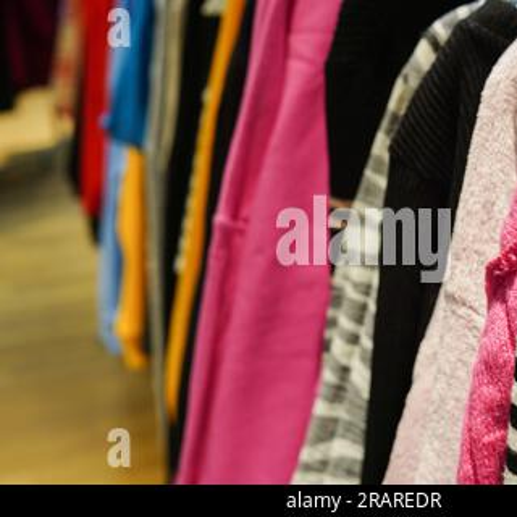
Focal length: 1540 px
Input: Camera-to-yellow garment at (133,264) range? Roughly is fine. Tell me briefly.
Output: Maybe 2.6 m.
